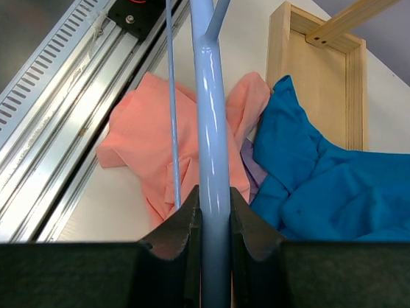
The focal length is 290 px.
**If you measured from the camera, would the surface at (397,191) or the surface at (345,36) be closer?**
Going with the surface at (397,191).

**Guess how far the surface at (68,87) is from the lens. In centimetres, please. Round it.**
It's about 44 cm away.

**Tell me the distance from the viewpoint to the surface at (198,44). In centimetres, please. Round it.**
12 cm, roughly.

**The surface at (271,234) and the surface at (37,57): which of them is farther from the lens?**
The surface at (37,57) is farther.

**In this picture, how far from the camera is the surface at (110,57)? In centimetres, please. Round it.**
That's 48 cm.

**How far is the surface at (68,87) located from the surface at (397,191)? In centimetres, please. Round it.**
approx 50 cm

